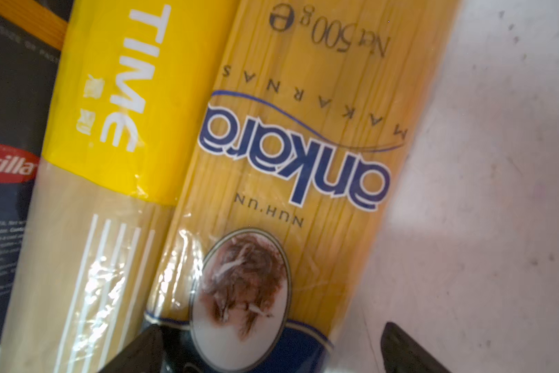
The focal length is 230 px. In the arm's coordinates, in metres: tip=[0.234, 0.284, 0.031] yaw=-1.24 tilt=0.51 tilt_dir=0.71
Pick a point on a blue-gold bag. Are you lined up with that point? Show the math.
Blue-gold bag: at (294, 141)
Going straight down, the gripper lands at: (265, 335)
Error right in the picture ≈ 0.012 m
Error up in the picture ≈ 0.072 m
Picture right, in the arm's axes = (cos(yaw), sin(yaw)) = (cos(-1.24), sin(-1.24)) = (0.325, -0.946)
Picture up, in the arm's axes = (-sin(yaw), cos(yaw)) = (0.946, 0.325)
Move = error right × picture right + error up × picture up = 0.012 × (0.325, -0.946) + 0.072 × (0.946, 0.325) = (0.072, 0.012) m
Target = tip + move = (0.234, 0.284) + (0.072, 0.012) = (0.306, 0.296) m
Distance to move = √(0.072² + 0.012²) = 0.073 m
Lined up (within 0.02 m)? 0.073 ≥ 0.02, so no
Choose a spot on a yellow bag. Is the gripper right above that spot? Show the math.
Yellow bag: at (111, 105)
Going straight down, the gripper lands at: (265, 335)
Error right in the picture ≈ -0.058 m
Error up in the picture ≈ 0.087 m
Picture right, in the arm's axes = (cos(yaw), sin(yaw)) = (cos(-1.24), sin(-1.24)) = (0.325, -0.946)
Picture up, in the arm's axes = (-sin(yaw), cos(yaw)) = (0.946, 0.325)
Move = error right × picture right + error up × picture up = -0.058 × (0.325, -0.946) + 0.087 × (0.946, 0.325) = (0.063, 0.083) m
Target = tip + move = (0.234, 0.284) + (0.063, 0.083) = (0.297, 0.367) m
Distance to move = √(0.063² + 0.083²) = 0.104 m
Lined up (within 0.02 m)? 0.104 ≥ 0.02, so no
